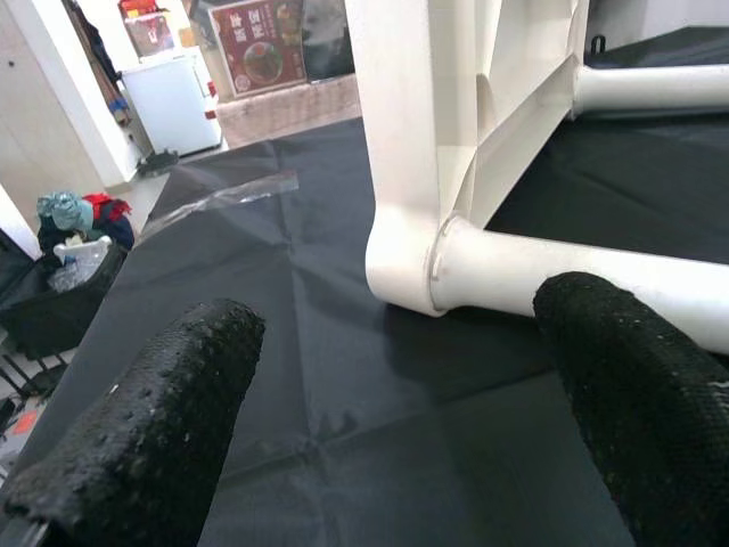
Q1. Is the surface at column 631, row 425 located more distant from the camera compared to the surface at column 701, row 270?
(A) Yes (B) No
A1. (B)

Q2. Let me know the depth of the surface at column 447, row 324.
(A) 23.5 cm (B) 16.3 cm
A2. (A)

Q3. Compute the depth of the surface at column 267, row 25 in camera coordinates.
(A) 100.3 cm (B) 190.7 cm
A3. (A)

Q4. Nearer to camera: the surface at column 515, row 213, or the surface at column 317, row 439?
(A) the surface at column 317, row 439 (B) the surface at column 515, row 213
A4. (A)

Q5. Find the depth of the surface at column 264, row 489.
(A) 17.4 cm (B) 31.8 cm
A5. (A)

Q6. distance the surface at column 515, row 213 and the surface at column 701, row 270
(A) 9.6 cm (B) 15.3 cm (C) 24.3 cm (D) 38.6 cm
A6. (B)

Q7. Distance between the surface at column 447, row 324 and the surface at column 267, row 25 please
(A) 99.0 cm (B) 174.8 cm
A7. (A)

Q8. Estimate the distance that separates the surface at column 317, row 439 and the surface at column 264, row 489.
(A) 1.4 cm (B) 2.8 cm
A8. (B)

